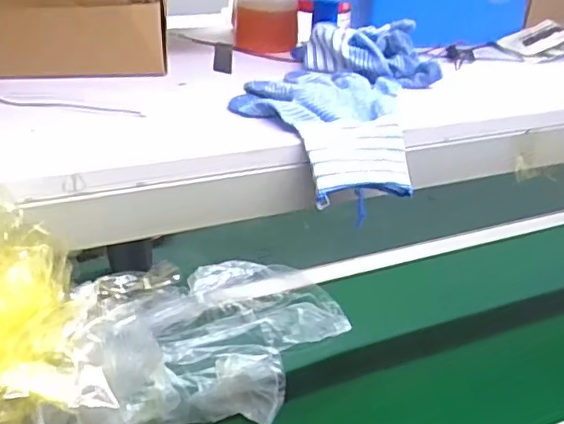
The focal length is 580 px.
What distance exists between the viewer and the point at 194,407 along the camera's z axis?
0.804 m

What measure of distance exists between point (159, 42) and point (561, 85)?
392mm

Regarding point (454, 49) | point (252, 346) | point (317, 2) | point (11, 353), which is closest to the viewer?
point (11, 353)

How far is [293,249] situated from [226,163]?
922mm

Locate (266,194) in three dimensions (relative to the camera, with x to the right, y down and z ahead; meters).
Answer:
(-0.011, -0.013, 0.425)

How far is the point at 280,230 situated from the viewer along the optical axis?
1.290 metres

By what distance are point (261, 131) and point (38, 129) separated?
0.156 m

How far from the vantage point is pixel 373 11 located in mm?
619

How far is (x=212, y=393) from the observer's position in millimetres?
821

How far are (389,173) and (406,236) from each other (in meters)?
1.143

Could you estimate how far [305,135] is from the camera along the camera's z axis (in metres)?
0.414

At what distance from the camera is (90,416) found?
0.782 m

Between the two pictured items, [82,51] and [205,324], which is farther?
[205,324]

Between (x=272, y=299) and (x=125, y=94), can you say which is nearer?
(x=125, y=94)

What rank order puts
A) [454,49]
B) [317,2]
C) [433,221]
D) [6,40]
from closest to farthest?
[6,40], [317,2], [454,49], [433,221]

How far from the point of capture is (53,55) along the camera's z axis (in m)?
0.487

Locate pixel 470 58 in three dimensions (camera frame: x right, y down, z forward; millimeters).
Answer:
(202, -164, 617)

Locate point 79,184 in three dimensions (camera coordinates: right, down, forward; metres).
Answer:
(-0.125, -0.017, 0.355)

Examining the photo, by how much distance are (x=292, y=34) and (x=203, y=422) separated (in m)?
0.526

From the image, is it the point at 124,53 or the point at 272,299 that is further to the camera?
the point at 272,299

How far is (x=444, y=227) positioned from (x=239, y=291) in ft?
2.768

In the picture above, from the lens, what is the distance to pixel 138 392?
0.844 meters

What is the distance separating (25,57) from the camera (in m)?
0.480
